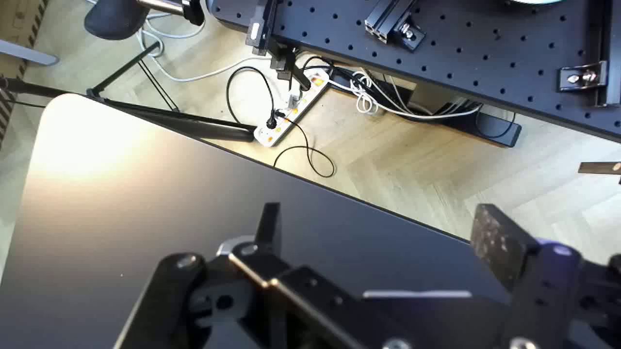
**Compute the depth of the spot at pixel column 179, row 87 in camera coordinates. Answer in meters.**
1.442 m

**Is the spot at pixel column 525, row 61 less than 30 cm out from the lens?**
no

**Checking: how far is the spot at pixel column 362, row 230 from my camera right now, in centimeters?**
44.9 cm

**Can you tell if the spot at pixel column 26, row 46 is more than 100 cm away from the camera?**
yes

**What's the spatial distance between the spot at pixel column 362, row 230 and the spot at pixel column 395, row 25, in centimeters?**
25.1 cm

